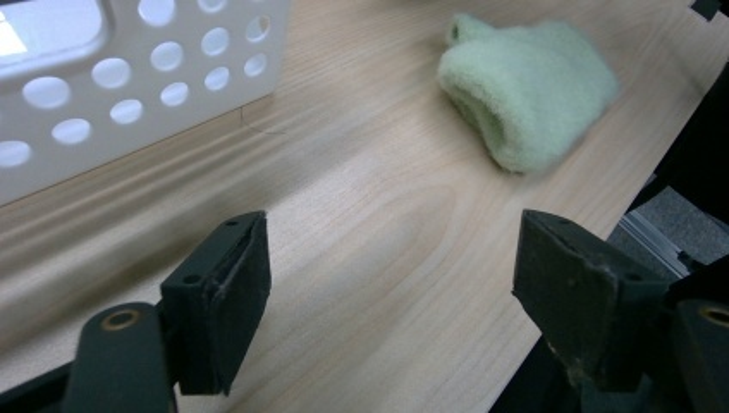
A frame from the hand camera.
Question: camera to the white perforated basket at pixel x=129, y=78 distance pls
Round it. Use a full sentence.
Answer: In this image, the depth of the white perforated basket at pixel x=129, y=78 is roughly 10 centimeters.

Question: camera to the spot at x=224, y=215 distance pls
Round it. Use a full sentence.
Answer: In this image, the depth of the spot at x=224, y=215 is roughly 12 centimeters.

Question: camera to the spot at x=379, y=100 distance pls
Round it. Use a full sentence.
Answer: In this image, the depth of the spot at x=379, y=100 is roughly 17 centimeters.

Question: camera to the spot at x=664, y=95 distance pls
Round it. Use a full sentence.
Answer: In this image, the depth of the spot at x=664, y=95 is roughly 24 centimeters.

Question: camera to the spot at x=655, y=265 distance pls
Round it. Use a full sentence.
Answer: In this image, the depth of the spot at x=655, y=265 is roughly 103 centimeters.

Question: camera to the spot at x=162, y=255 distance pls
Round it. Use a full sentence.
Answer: In this image, the depth of the spot at x=162, y=255 is roughly 11 centimeters.

